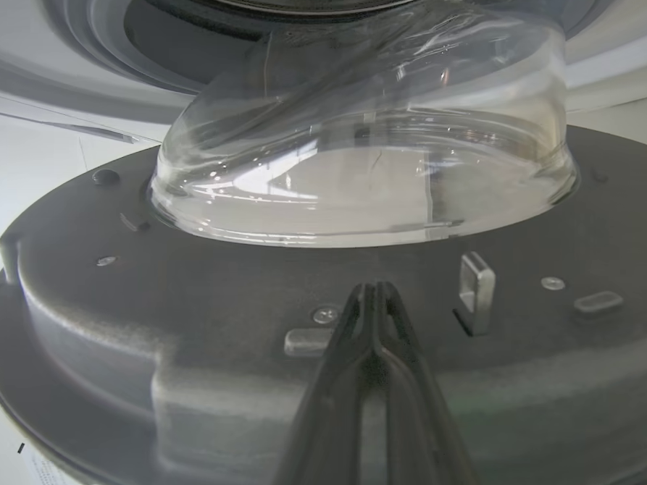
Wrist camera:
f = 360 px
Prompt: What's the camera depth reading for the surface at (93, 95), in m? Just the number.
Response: 0.259

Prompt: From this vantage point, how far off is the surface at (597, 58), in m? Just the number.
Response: 0.287

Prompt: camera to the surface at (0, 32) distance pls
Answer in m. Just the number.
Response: 0.199

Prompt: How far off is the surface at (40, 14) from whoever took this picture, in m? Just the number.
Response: 0.193

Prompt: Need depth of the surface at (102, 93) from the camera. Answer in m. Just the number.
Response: 0.260

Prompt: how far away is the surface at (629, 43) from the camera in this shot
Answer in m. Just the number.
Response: 0.258

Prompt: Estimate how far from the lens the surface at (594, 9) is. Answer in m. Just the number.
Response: 0.223

